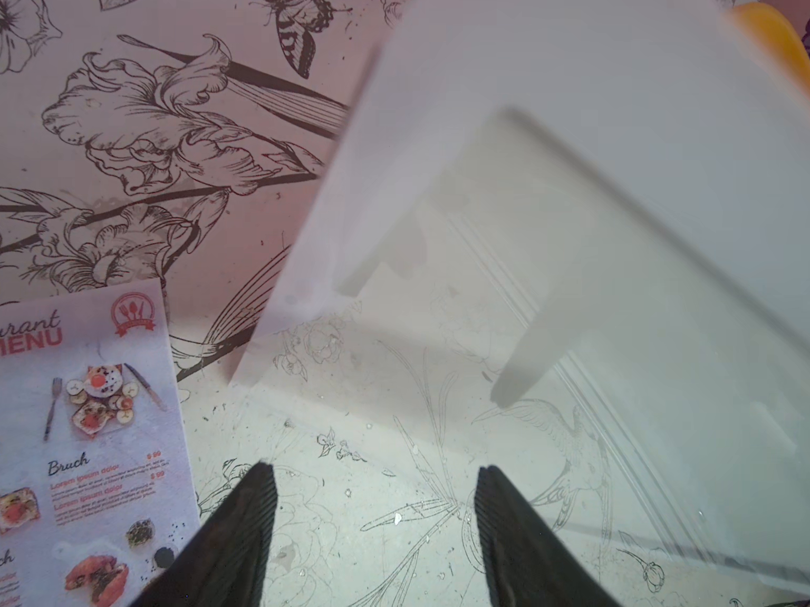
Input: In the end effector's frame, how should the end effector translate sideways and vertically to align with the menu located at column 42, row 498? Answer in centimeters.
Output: 16.4 to the left, 7.8 down
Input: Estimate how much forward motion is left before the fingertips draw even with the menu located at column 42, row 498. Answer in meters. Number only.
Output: 0.048
